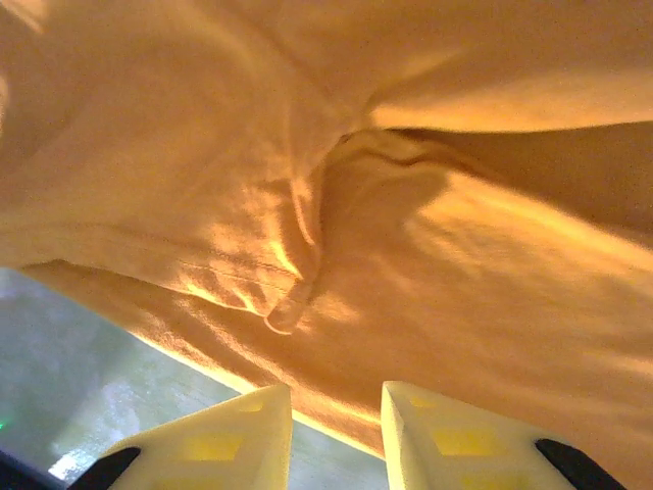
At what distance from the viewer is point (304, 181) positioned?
0.140m

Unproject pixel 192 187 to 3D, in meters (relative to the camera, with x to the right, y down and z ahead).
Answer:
(-0.055, -0.023, 0.159)

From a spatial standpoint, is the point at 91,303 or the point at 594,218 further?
the point at 91,303

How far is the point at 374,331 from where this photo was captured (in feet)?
0.515

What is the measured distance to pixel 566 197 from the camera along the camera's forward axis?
0.128 meters

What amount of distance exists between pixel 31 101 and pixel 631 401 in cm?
26.2

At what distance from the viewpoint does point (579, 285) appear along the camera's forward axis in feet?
0.435

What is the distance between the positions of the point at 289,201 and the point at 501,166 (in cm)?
7.4

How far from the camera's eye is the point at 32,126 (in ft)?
0.560

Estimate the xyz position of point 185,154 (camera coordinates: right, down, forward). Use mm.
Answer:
(-57, -36, 156)

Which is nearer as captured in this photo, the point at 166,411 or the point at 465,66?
the point at 465,66

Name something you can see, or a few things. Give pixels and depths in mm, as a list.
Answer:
- orange cloth [358, 205]: 147 mm

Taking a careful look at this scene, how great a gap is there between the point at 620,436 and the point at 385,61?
0.517 feet

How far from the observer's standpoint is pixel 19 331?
0.685 ft

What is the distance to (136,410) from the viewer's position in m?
0.201

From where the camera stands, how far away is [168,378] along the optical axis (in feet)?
0.627

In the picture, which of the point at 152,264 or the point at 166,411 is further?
the point at 166,411

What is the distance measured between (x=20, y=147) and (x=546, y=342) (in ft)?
0.753
